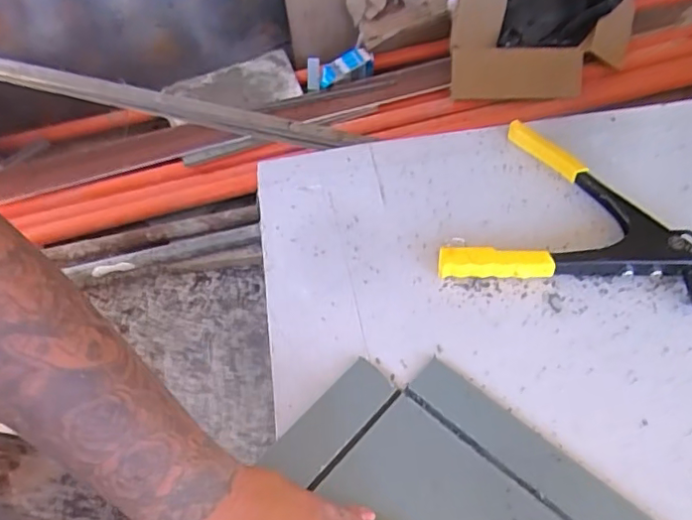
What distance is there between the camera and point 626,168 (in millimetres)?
618

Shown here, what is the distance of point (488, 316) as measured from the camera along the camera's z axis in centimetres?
53.0

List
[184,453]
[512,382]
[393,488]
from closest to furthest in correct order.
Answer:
[184,453], [393,488], [512,382]

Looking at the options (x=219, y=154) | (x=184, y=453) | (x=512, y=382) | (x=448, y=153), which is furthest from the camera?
(x=219, y=154)

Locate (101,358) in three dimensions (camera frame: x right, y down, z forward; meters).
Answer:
(-0.129, 0.052, 0.312)

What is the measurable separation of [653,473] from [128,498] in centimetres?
37.8

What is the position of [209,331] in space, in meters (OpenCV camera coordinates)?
(-0.364, 0.193, 1.568)

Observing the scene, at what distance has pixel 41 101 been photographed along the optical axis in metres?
1.942

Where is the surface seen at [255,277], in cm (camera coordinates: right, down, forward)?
(-25.6, 4.9, 165.6)

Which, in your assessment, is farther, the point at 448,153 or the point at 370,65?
the point at 370,65

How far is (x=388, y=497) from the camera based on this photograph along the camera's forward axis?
0.443 m

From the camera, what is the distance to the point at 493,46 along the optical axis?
1.748 metres

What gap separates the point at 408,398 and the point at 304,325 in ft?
0.390

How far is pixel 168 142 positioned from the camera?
1886 mm

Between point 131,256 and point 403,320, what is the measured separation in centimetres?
129.7

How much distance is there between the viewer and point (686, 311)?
517 mm

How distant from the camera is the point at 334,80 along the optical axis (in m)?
1.822

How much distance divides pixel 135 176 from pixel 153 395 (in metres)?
1.609

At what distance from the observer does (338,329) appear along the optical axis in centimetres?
53.3

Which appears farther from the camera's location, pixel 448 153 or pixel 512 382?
pixel 448 153

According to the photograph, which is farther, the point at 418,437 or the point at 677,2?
the point at 677,2

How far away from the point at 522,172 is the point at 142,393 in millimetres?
471

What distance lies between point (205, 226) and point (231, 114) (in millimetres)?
386
